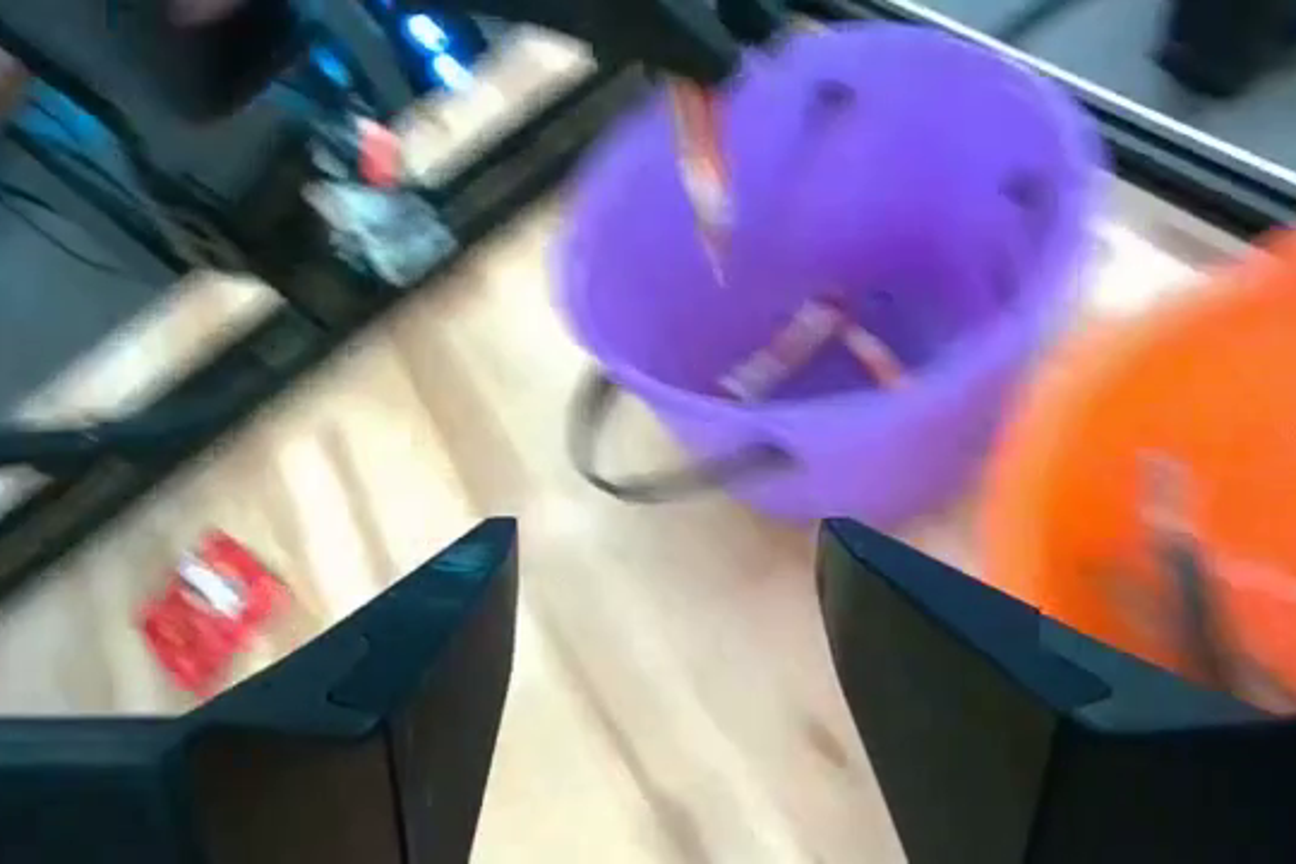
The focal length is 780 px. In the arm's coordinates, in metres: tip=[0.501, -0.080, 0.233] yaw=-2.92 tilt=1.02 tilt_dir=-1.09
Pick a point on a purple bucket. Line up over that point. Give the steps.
Purple bucket: at (834, 241)
Spot straight below the gripper: (883, 808)
Offset right in the image ≈ 0.028 m, after correcting for the viewing angle (in raw pixels, the point is left of the landing spot)
Offset up in the image ≈ 0.237 m
Image right, in the arm's axes = (cos(yaw), sin(yaw)) = (cos(-2.92), sin(-2.92)) = (-0.976, -0.220)
Image up, in the arm's axes = (-sin(yaw), cos(yaw)) = (0.220, -0.976)
Move = offset right · image right + offset up · image up = 0.028 · (-0.976, -0.220) + 0.237 · (0.220, -0.976) = (0.025, -0.237) m
New position = tip + move = (0.501, -0.080) + (0.025, -0.237) = (0.526, -0.317) m
Length of the move = √(0.025² + (-0.237)²) = 0.238 m
Already lined up (within 0.02 m)? 0.238 ≥ 0.02, so no
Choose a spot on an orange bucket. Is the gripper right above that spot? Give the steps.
Orange bucket: at (1215, 478)
Spot straight below the gripper: (883, 808)
Offset right in the image ≈ 0.123 m
Offset up in the image ≈ 0.078 m
Image right, in the arm's axes = (cos(yaw), sin(yaw)) = (cos(-2.92), sin(-2.92)) = (-0.976, -0.220)
Image up, in the arm's axes = (-sin(yaw), cos(yaw)) = (0.220, -0.976)
Move = offset right · image right + offset up · image up = 0.123 · (-0.976, -0.220) + 0.078 · (0.220, -0.976) = (-0.103, -0.103) m
New position = tip + move = (0.501, -0.080) + (-0.103, -0.103) = (0.398, -0.183) m
Length of the move = √((-0.103)² + (-0.103)²) = 0.146 m
Lined up (within 0.02 m)? 0.146 ≥ 0.02, so no
